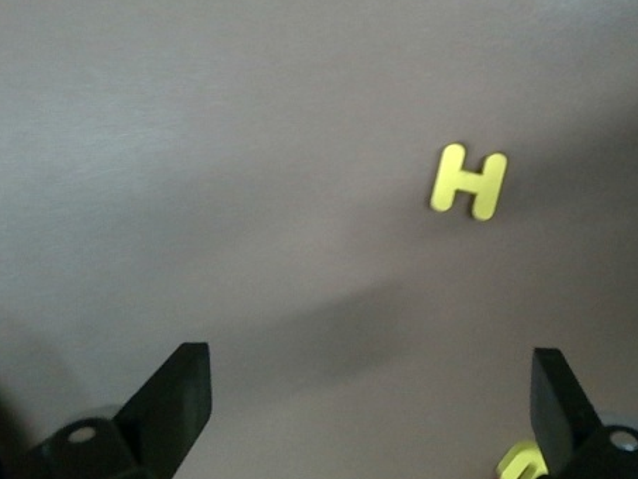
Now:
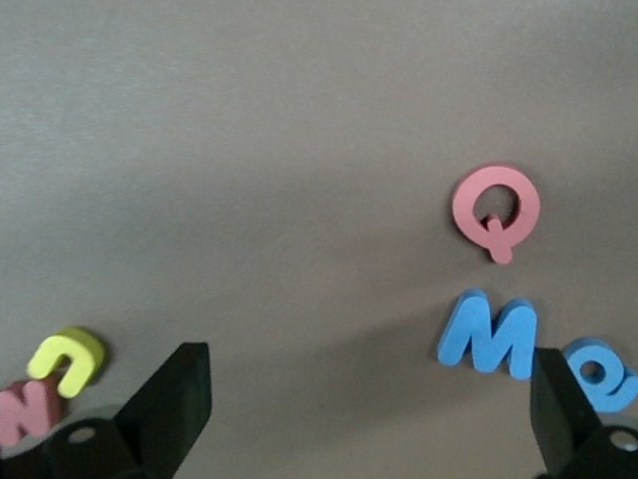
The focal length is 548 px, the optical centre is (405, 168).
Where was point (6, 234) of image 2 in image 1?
[485, 372]
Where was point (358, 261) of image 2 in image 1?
out of view
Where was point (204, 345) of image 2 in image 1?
on the gripper
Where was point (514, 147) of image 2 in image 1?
out of view
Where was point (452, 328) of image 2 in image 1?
out of view
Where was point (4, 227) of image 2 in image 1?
[485, 367]
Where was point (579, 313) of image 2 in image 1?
out of view
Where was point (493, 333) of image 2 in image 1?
out of view
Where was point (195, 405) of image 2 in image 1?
on the gripper
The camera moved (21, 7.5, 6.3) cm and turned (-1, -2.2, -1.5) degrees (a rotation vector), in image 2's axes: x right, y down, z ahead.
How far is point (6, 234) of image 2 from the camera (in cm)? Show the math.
Same point in image 1: (485, 372)
Lens distortion: small
Without the rotation = (485, 372) rotated by (1, 2.2, 1.5) degrees = (501, 365)
Parallax in x = 501 - 6 = 495 px
Pixels from centre = 501 - 405 = 96 px
Depth = (focal length × move right - pixels from centre × move ahead) / parallax = (548 × 21 - 96 × 6.3) / 495 = (11508 - 604.8) / 495 = 10903.2 / 495 = 22.0 cm
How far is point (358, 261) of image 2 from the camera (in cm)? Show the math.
Same point in image 1: out of view, so can't triangulate
Estimated depth ≈ 21.8 cm
